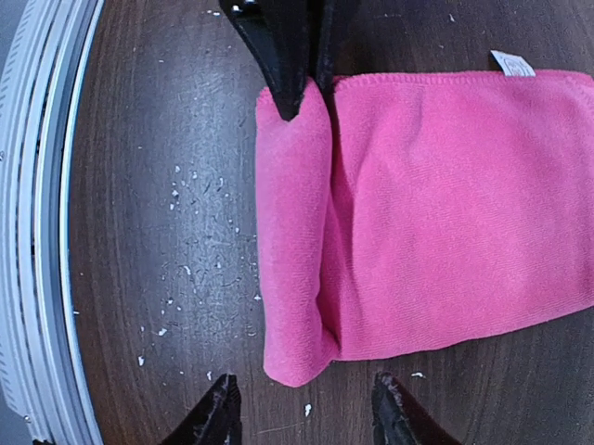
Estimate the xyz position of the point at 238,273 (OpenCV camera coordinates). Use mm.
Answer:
(-35, 30, 175)

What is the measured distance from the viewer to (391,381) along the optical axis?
8.2cm

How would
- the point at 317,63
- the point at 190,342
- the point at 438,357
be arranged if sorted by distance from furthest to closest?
1. the point at 190,342
2. the point at 438,357
3. the point at 317,63

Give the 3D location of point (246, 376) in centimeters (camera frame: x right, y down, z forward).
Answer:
(-3.3, 9.5, 17.3)

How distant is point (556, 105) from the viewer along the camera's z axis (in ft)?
0.451

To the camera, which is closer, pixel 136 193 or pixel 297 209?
pixel 297 209

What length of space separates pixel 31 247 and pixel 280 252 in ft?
0.784

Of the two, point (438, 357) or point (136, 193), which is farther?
point (136, 193)

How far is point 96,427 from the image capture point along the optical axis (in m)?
0.191

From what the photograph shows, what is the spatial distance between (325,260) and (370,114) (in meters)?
0.075

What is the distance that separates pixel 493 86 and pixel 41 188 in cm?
33.9

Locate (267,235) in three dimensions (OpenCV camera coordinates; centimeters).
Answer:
(-1.5, 0.7, 13.8)

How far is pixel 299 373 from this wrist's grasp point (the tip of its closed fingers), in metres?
0.037

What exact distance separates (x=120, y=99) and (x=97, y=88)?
32 millimetres

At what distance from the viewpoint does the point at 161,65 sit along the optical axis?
0.621 ft

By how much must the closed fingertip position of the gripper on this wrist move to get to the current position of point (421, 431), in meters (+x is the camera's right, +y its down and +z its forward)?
(0.026, -0.007, -0.035)

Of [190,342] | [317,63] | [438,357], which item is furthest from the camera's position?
[190,342]

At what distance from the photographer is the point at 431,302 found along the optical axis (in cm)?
14.4

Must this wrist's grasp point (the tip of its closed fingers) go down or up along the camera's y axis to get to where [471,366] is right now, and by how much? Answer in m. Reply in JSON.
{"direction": "down", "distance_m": 0.032}

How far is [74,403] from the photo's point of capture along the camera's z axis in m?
0.196

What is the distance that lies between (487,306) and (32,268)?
337 millimetres

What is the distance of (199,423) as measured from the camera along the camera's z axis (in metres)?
0.062

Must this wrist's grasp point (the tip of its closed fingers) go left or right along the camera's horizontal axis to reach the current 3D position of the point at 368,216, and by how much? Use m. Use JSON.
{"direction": "right", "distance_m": 0.030}

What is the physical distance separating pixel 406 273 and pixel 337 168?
6.2 centimetres

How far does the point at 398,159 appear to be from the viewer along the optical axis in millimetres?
148

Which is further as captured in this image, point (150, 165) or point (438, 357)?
point (150, 165)

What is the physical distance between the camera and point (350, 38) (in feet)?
0.560
